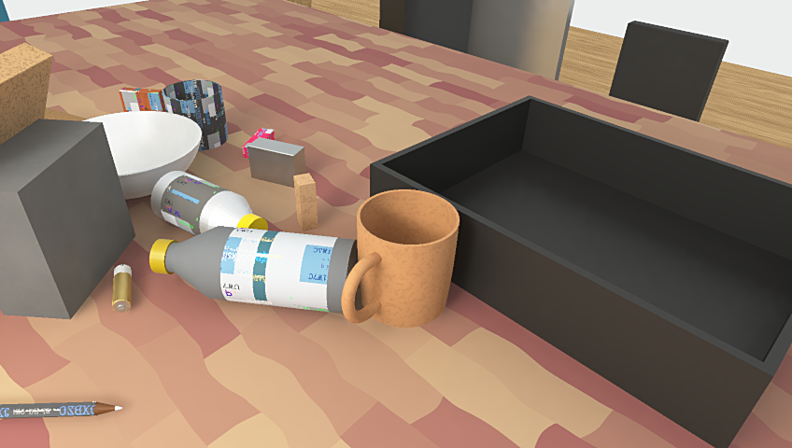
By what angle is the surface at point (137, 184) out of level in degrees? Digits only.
62

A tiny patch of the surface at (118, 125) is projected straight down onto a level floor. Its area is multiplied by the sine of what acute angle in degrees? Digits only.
25

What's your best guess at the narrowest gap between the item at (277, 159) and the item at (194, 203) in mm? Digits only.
78

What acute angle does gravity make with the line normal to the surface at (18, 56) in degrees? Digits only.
25

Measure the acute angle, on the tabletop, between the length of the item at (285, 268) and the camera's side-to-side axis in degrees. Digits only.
7

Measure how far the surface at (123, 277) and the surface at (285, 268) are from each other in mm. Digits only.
157

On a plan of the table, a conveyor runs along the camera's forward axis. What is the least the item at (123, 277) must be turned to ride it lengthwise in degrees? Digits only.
22

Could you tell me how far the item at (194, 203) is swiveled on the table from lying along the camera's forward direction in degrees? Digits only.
59

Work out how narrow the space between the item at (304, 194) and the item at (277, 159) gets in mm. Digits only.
66

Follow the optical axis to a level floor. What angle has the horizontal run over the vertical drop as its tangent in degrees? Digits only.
55

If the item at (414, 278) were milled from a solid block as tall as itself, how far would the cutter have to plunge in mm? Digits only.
86

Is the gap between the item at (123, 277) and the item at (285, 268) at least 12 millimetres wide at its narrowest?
Yep.

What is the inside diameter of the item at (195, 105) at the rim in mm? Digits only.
69

